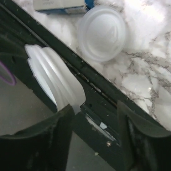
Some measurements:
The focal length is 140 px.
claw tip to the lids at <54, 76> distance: 5.1 centimetres
